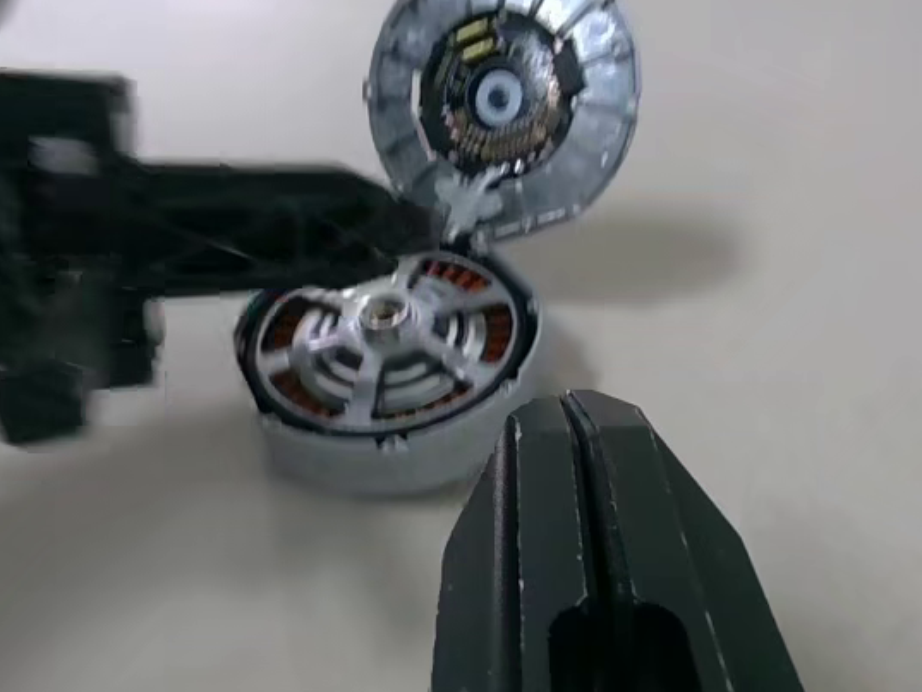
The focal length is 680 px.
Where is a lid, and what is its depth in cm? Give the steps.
Location: (503, 81)
Edges: (373, 138), (635, 45)
Size in pixels = sqrt((635 - 373)^2 + (138 - 45)^2) = 278 px
True size: about 9.2 cm
Depth = focal length * true size / size in pixels = 680 * 9.2 / 278 = 22.5 cm
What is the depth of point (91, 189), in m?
0.138
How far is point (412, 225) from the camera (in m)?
0.184
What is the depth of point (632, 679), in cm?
6.3
